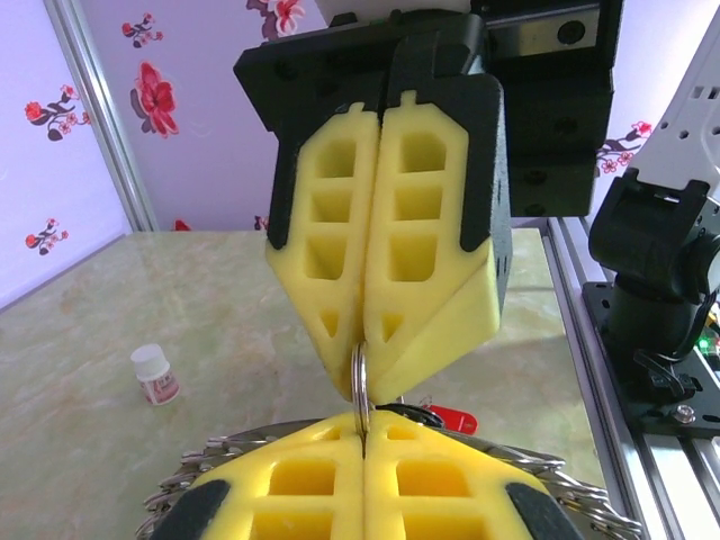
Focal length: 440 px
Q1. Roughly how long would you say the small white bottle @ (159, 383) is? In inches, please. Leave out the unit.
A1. 2.2

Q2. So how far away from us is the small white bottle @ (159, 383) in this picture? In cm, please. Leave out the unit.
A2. 39.0

